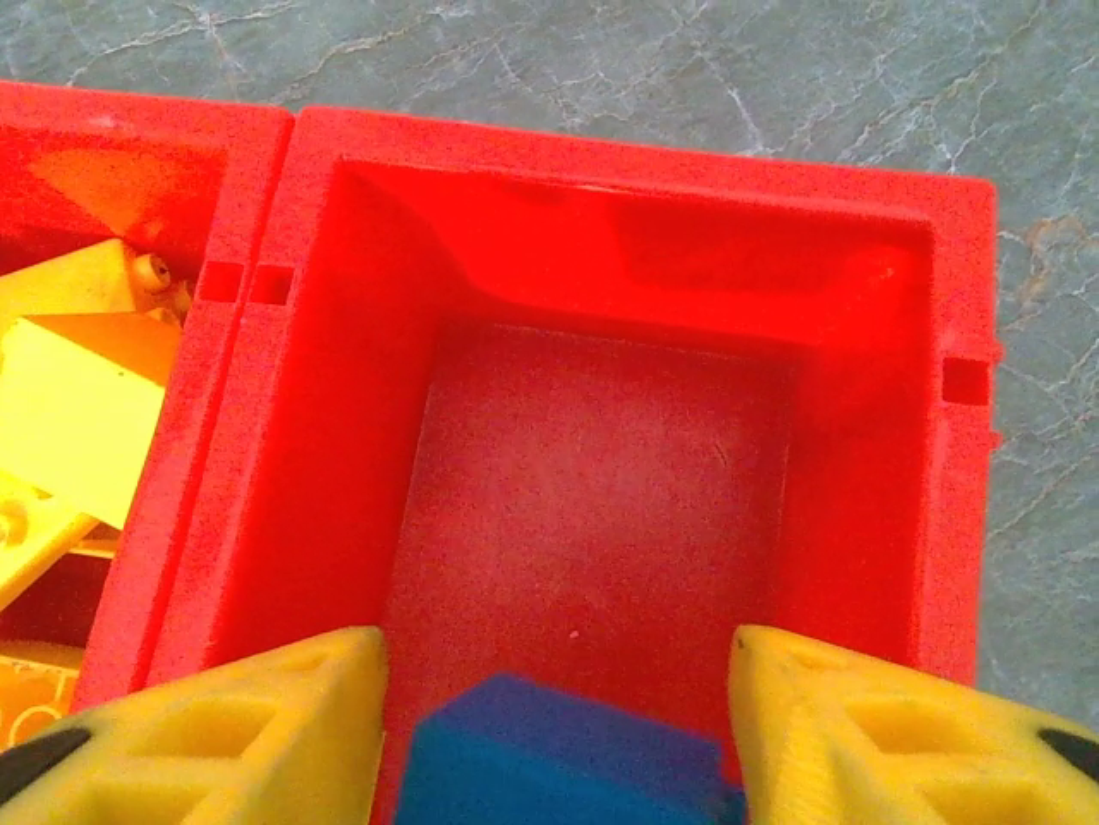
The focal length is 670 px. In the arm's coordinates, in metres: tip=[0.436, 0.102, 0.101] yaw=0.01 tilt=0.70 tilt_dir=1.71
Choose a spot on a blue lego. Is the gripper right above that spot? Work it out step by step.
Blue lego: at (540, 774)
Where the gripper would land: (592, 620)
Offset right in the picture ~ -0.003 m
Offset up in the picture ~ -0.015 m
Picture right, in the arm's axes = (cos(yaw), sin(yaw)) = (cos(0.01), sin(0.01)) = (1.000, 0.010)
Picture up, in the arm's axes = (-sin(yaw), cos(yaw)) = (-0.010, 1.000)
Move = offset right * picture right + offset up * picture up = -0.003 * (1.000, 0.010) + (-0.015) * (-0.010, 1.000) = (-0.003, -0.015) m
Goal = tip + move = (0.436, 0.102) + (-0.003, -0.015) = (0.433, 0.087) m
Length of the move = sqrt((-0.003)**2 + (-0.015)**2) = 0.015 m
Lined up (within 0.02 m)? 0.015 < 0.02, so yes
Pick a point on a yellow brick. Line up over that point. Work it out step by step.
Yellow brick: at (81, 377)
Where the gripper would land: (592, 620)
Offset right in the picture ~ -0.094 m
Offset up in the picture ~ 0.048 m
Picture right, in the arm's axes = (cos(yaw), sin(yaw)) = (cos(0.01), sin(0.01)) = (1.000, 0.010)
Picture up, in the arm's axes = (-sin(yaw), cos(yaw)) = (-0.010, 1.000)
Move = offset right * picture right + offset up * picture up = -0.094 * (1.000, 0.010) + 0.048 * (-0.010, 1.000) = (-0.094, 0.047) m
Goal = tip + move = (0.436, 0.102) + (-0.094, 0.047) = (0.342, 0.149) m
Length of the move = sqrt((-0.094)**2 + 0.047**2) = 0.105 m
Lined up before moving (within 0.02 m)? 0.105 >= 0.02, so no
